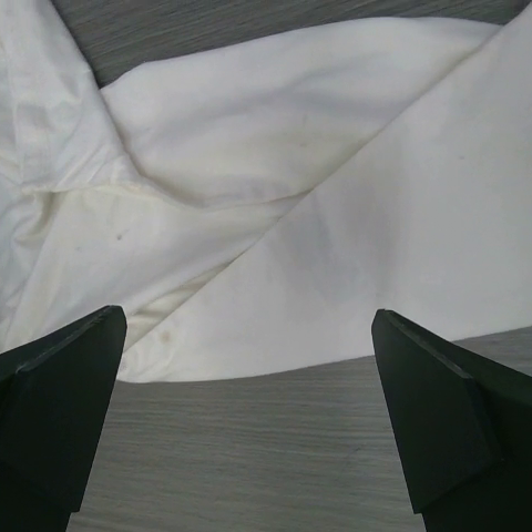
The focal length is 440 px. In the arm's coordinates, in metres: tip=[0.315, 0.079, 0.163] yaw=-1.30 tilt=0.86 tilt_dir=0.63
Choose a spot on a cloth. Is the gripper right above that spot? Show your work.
Cloth: pixel (255, 194)
Going straight down, the gripper lands at: (332, 275)
Error right in the image ≈ -0.055 m
Error up in the image ≈ 0.054 m
Image right, in the arm's axes = (cos(yaw), sin(yaw)) = (cos(-1.30), sin(-1.30)) = (0.267, -0.964)
Image up, in the arm's axes = (-sin(yaw), cos(yaw)) = (0.964, 0.267)
Move = error right × image right + error up × image up = -0.055 × (0.267, -0.964) + 0.054 × (0.964, 0.267) = (0.037, 0.067) m
Goal = tip + move = (0.315, 0.079) + (0.037, 0.067) = (0.352, 0.146) m
Distance to move = √(0.037² + 0.067²) = 0.077 m
Lined up (within 0.02 m)? 0.077 ≥ 0.02, so no
